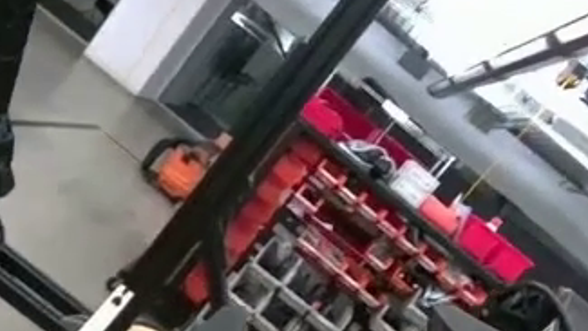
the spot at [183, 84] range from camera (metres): 5.5
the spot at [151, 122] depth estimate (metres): 5.5
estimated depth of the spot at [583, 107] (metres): 4.5
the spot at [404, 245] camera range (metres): 2.3
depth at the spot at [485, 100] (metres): 4.8
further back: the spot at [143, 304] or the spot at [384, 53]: spot at [384, 53]
